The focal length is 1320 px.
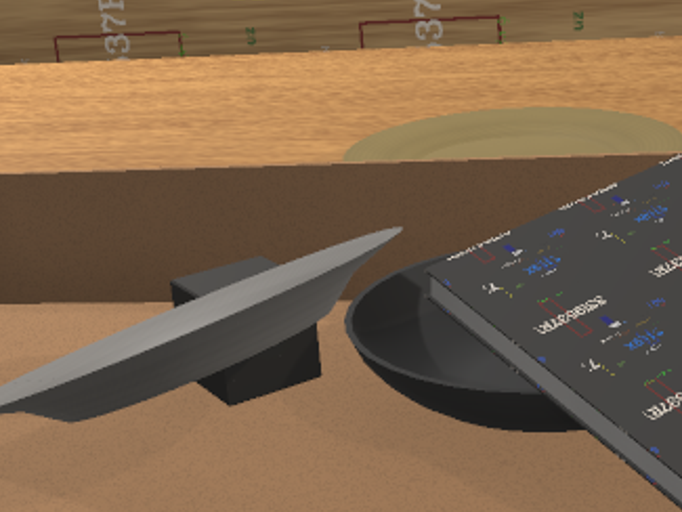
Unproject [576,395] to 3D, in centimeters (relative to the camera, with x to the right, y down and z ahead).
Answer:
(7.9, 4.7, 43.9)

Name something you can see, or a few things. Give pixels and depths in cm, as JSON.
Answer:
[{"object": "plate", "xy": [187, 349], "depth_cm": 40.9}]

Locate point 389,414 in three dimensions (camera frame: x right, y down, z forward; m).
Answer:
(0.020, 0.066, 0.544)

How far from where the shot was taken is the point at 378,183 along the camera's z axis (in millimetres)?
649

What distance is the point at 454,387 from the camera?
0.476 meters

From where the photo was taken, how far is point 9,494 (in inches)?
19.98

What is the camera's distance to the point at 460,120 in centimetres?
98.1

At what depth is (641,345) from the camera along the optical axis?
1.482 feet

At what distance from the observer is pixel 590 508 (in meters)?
0.459

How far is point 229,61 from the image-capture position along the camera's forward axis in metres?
1.356

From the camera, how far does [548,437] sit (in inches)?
20.17
